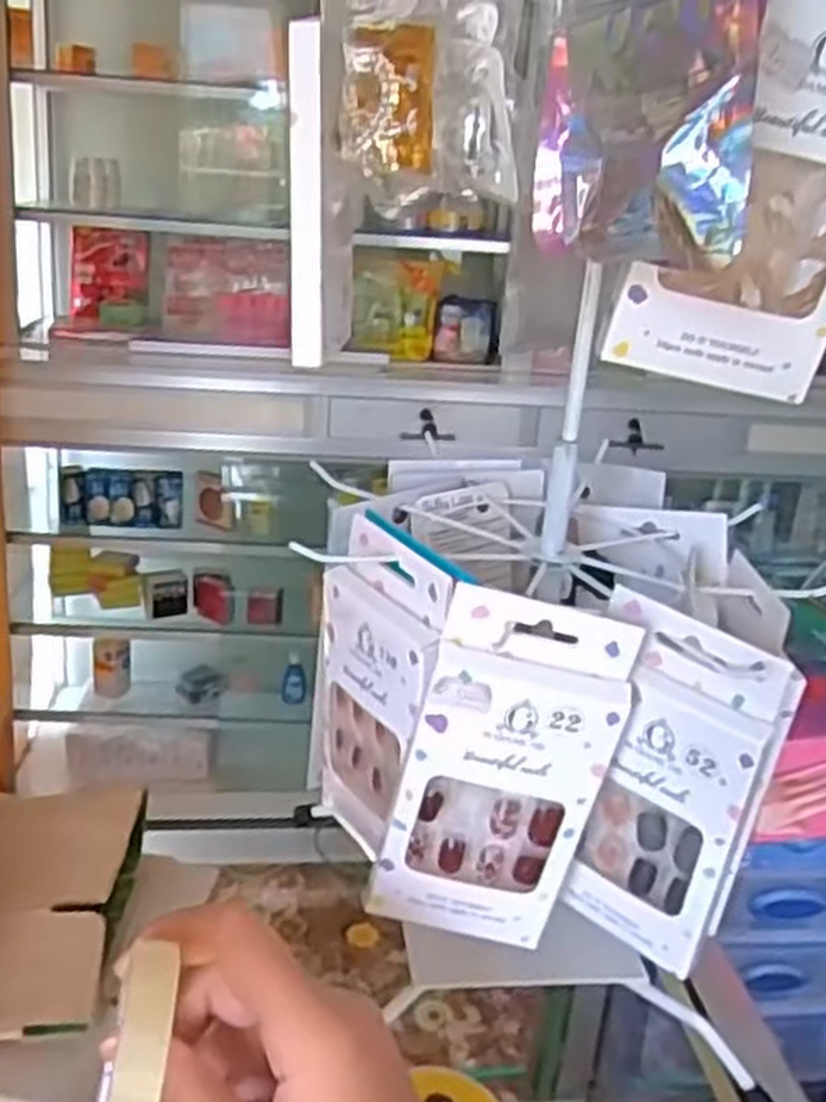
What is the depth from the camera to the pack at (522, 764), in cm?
37.9
